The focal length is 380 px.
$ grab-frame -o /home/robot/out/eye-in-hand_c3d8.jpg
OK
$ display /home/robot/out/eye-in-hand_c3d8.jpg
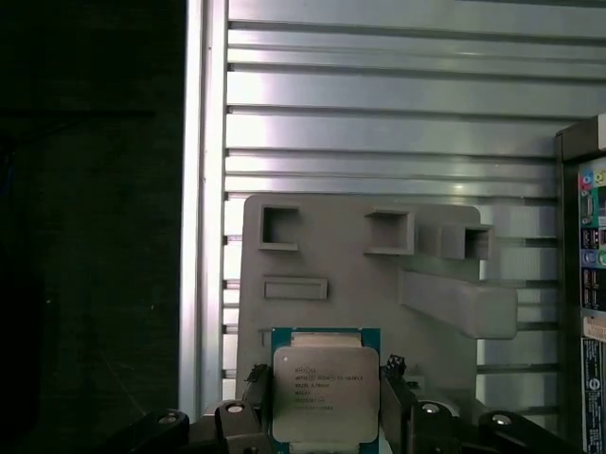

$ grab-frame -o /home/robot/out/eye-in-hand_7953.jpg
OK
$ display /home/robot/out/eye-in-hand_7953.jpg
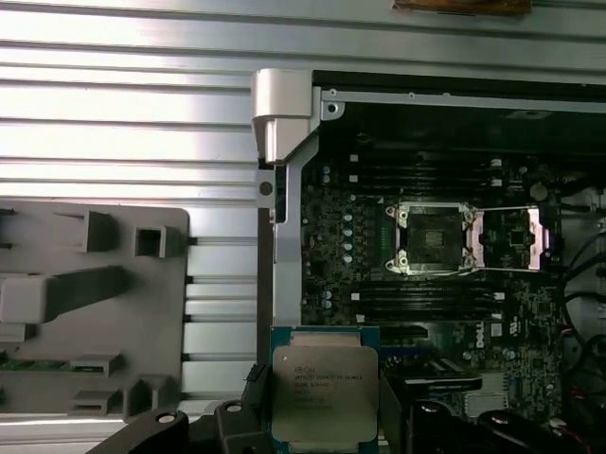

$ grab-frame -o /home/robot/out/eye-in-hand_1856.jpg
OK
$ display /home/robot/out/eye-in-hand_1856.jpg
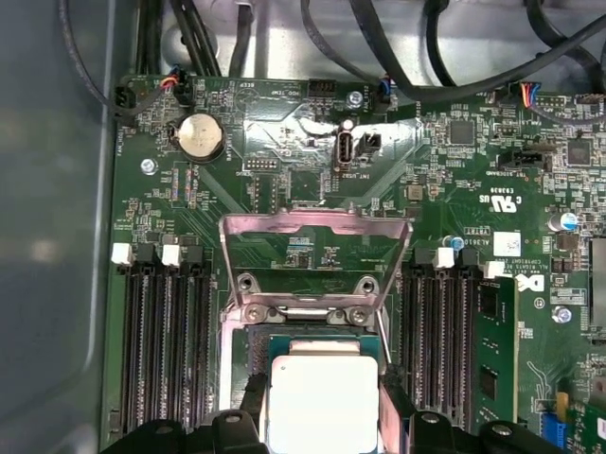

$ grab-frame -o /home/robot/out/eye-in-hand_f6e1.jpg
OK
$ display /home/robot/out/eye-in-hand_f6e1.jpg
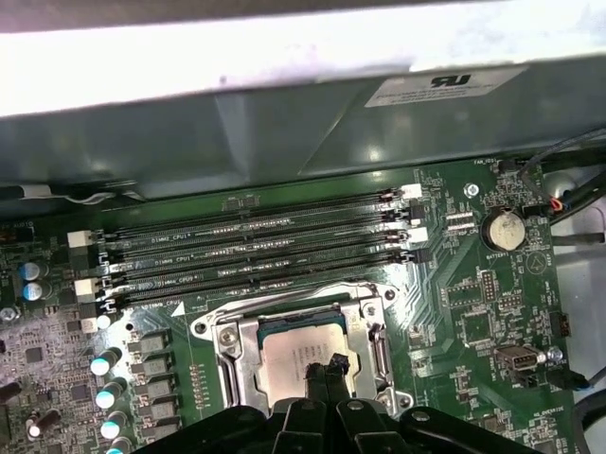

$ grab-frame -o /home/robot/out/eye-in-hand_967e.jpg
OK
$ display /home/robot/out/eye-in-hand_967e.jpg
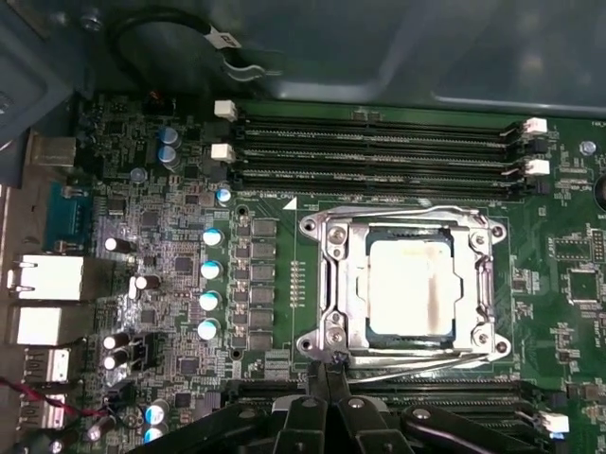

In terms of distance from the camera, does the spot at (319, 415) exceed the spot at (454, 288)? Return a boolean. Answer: False
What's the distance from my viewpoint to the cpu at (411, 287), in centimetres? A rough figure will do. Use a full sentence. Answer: The camera's distance to the cpu at (411, 287) comes out to 17 cm.
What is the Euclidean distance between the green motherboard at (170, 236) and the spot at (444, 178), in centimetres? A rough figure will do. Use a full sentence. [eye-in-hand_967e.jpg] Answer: The segment joining the green motherboard at (170, 236) and the spot at (444, 178) has a length of 14 cm.
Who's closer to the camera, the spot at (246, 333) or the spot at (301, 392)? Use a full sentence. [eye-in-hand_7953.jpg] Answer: Between the spot at (246, 333) and the spot at (301, 392), the lens is nearest to the spot at (301, 392).
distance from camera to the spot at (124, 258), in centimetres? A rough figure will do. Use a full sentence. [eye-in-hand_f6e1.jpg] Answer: The camera sees the spot at (124, 258) at a depth of 17 cm.
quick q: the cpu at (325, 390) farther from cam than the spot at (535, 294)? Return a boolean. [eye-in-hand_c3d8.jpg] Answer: False
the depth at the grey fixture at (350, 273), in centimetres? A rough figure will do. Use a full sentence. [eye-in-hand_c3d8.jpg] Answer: The grey fixture at (350, 273) sits 34 cm from the camera.
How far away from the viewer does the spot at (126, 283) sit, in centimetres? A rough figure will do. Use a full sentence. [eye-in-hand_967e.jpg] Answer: The distance from the camera to the spot at (126, 283) is 17 cm.
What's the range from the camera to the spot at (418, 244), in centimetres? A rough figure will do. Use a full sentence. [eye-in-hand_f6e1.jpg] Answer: The camera's distance to the spot at (418, 244) comes out to 18 cm.
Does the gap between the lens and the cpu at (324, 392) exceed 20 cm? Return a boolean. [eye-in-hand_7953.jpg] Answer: False
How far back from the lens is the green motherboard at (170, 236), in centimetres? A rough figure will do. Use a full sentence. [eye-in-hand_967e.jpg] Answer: From the lens, the green motherboard at (170, 236) is about 18 cm away.
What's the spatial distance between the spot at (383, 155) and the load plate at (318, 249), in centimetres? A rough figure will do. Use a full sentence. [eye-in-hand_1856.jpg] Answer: Taking depth into account, the spot at (383, 155) and the load plate at (318, 249) are 5 cm apart.
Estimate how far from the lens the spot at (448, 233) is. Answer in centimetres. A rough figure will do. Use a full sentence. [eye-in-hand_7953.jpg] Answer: The camera depth at the spot at (448, 233) is 39 cm.
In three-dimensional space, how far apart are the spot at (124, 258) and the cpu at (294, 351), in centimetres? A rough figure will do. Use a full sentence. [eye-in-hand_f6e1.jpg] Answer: The straight-line distance between the spot at (124, 258) and the cpu at (294, 351) is 9 cm.
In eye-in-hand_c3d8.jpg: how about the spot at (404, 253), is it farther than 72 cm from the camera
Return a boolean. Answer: False
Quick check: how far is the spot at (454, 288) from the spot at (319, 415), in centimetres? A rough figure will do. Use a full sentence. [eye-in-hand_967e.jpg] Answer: A straight line from the spot at (454, 288) to the spot at (319, 415) would be 10 cm long.
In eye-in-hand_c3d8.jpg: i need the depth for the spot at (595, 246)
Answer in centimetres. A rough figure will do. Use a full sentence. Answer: Relative to the camera, the spot at (595, 246) sits at a depth of 32 cm.
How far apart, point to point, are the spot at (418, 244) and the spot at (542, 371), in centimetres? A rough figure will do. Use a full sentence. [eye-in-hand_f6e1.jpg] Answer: The 3D distance between the spot at (418, 244) and the spot at (542, 371) comes to 11 cm.
